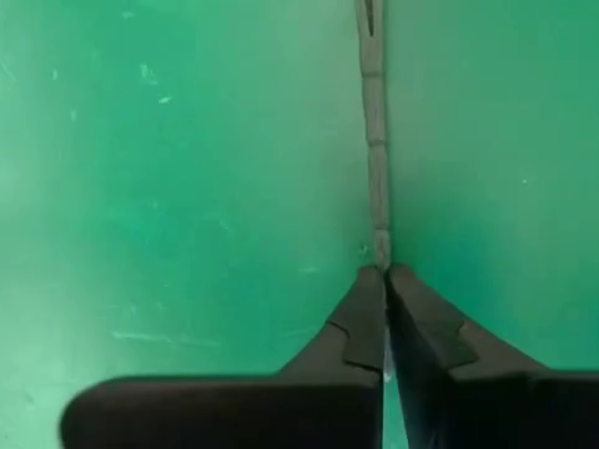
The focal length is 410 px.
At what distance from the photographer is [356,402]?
0.034 m

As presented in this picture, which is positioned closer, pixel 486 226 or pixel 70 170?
pixel 486 226

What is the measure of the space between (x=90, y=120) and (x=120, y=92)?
12 millimetres

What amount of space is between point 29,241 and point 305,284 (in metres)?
0.087

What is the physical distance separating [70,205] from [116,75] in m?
0.040

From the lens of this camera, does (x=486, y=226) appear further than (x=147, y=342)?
No

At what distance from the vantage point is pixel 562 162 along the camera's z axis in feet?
0.297

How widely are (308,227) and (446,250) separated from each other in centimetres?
3.6

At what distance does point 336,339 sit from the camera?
67 mm

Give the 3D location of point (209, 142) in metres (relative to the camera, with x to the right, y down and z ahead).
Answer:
(-0.025, -0.023, 0.114)

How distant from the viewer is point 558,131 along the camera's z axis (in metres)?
0.091

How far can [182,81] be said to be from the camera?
116 millimetres

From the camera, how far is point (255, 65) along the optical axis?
0.110m

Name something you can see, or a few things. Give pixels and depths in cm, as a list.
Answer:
- thin green stem (374, 187): 10.2 cm

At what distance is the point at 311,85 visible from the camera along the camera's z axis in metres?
0.106

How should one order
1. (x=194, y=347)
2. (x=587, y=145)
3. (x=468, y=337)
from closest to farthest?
(x=468, y=337), (x=587, y=145), (x=194, y=347)

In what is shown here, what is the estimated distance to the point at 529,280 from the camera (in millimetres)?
93

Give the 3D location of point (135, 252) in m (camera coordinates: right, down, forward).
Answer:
(-0.047, 0.008, 0.120)
